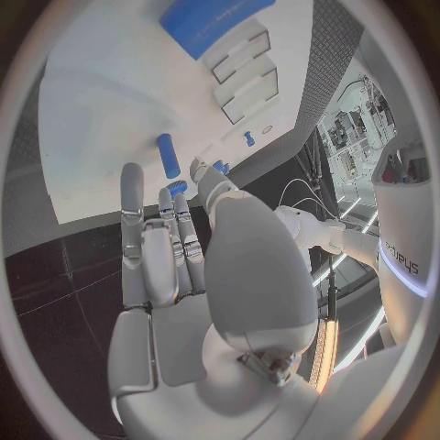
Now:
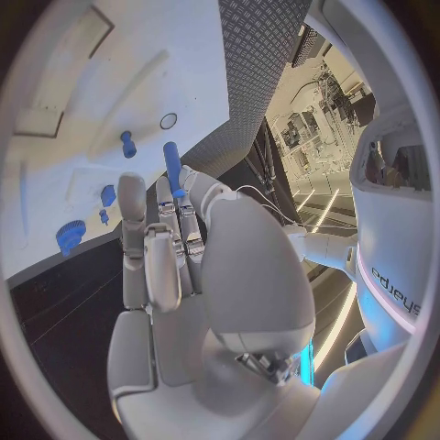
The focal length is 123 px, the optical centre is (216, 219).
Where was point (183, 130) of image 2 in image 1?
[269, 134]
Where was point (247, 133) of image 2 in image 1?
[302, 137]
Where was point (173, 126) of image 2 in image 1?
[267, 132]
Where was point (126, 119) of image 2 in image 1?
[252, 125]
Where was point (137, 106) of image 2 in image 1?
[258, 120]
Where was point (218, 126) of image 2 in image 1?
[286, 132]
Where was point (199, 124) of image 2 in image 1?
[277, 131]
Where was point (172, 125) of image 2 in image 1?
[267, 131]
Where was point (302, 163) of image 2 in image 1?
[348, 167]
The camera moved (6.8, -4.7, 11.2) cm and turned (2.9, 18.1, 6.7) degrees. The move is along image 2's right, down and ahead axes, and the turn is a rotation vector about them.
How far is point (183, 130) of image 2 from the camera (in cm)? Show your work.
Same point in image 1: (269, 134)
Lens distortion: too large to triangulate
Depth ≈ 15.7 cm
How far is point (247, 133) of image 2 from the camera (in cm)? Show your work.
Same point in image 1: (302, 137)
Lens distortion: too large to triangulate
Depth ≈ 30.9 cm
